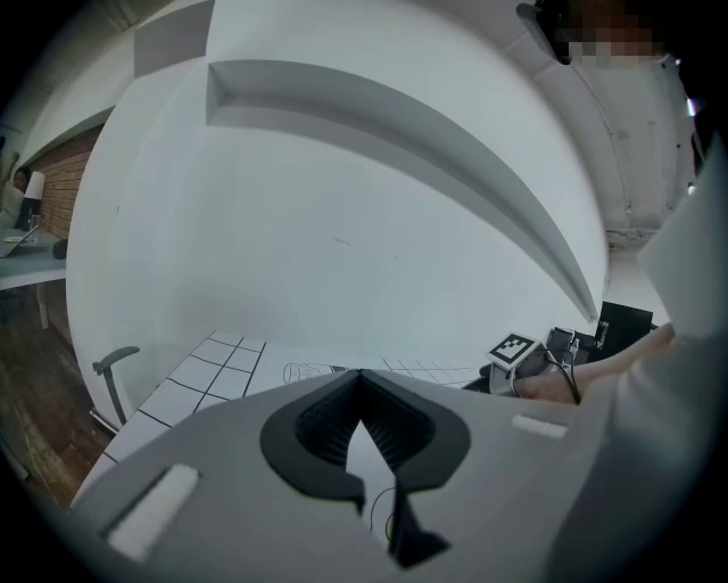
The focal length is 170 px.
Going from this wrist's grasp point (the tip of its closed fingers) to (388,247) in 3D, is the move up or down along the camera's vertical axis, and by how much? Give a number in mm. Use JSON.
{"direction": "up", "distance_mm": 170}

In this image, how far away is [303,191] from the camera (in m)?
0.401

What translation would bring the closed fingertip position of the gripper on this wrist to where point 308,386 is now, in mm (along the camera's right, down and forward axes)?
(-38, 0, -27)

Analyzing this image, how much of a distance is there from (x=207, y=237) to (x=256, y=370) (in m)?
0.377

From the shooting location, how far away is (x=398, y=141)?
435 millimetres

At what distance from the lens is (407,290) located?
0.514 m

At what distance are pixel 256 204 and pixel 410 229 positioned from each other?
1.417 ft

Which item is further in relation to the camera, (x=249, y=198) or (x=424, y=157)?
(x=424, y=157)

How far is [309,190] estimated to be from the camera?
1.329 ft

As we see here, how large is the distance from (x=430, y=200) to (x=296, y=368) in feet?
1.908

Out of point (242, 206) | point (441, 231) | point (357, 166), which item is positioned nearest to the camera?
point (242, 206)

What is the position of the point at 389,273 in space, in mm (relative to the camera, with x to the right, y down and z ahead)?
(76, -43, 491)

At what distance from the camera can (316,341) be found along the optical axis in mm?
466

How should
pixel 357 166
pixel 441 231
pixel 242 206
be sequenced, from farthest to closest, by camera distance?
pixel 441 231
pixel 357 166
pixel 242 206

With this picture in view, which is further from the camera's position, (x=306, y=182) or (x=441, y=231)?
(x=441, y=231)

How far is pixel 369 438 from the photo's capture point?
0.185 m

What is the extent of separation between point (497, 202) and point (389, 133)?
0.511 m

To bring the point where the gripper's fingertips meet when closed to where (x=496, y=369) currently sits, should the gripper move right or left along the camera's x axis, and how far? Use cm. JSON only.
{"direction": "right", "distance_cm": 17.0}

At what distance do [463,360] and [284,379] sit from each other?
2.080 feet

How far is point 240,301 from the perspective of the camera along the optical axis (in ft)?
1.318

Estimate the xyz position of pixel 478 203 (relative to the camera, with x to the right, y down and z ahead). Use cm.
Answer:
(43.3, -32.2, 53.7)

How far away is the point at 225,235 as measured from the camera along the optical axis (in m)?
0.368

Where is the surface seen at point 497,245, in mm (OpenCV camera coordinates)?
(550, -177, 588)

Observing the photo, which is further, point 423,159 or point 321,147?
point 423,159

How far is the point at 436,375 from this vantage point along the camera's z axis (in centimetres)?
42.6

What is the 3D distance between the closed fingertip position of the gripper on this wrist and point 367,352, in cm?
42.2

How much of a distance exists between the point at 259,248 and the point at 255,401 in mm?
427
